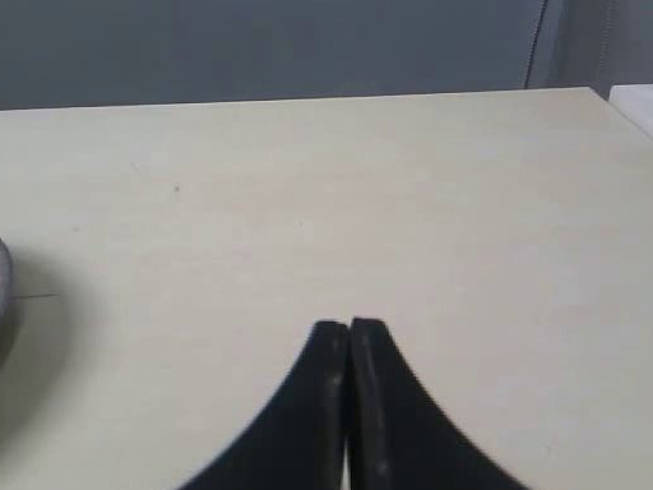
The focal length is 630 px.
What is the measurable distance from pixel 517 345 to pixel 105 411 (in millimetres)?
236

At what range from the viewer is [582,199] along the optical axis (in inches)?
19.97

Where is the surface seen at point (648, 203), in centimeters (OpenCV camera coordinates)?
(26.2, -3.4, 50.3)

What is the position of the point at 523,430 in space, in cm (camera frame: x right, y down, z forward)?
(10.3, 9.6, 33.4)

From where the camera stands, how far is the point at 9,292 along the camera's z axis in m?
0.37

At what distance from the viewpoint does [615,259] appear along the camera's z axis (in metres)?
0.45

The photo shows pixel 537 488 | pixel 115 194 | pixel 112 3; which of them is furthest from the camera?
pixel 112 3

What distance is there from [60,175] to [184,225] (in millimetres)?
140

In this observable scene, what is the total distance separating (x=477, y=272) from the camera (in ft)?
1.43

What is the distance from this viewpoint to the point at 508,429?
1.097 feet

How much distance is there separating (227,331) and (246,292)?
0.04m

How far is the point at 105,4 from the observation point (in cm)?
81.2

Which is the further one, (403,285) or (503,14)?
(503,14)

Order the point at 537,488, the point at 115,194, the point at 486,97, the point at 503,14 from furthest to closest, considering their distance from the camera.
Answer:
the point at 503,14 > the point at 486,97 > the point at 115,194 > the point at 537,488

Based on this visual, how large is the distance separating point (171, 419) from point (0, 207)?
0.27 meters

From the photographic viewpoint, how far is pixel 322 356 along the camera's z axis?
101 mm

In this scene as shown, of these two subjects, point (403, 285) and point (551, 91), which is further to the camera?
point (551, 91)

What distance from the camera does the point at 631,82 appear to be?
87.7 cm

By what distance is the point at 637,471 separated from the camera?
315mm

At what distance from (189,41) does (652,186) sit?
613mm

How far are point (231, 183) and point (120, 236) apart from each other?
0.10 metres

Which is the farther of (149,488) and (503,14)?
(503,14)

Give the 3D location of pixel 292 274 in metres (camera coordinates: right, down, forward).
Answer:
(-0.023, 0.020, 0.436)
